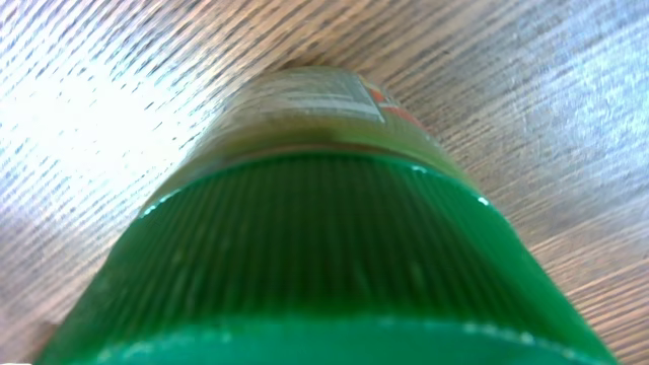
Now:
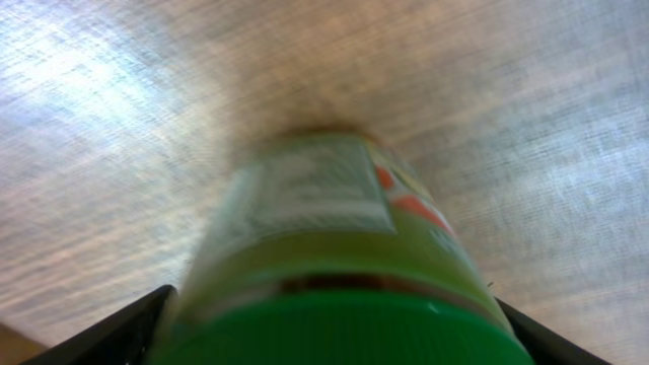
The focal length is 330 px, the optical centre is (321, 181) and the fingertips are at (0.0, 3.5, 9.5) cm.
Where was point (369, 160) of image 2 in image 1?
[360, 82]
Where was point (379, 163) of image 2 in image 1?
[370, 87]
